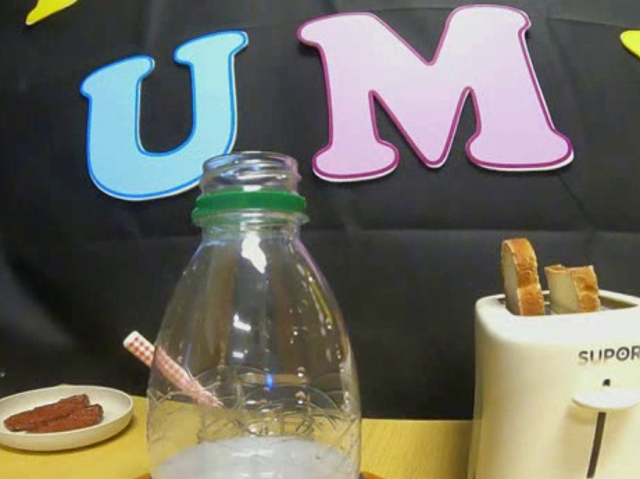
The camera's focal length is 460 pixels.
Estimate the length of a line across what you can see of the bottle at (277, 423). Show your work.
Actual size ≈ 5.5 cm
Edges: (146, 423), (360, 423)
Apparent size = 360 - 146 = 214 px
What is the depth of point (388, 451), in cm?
35.9
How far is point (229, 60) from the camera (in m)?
0.617
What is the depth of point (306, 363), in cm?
10.6
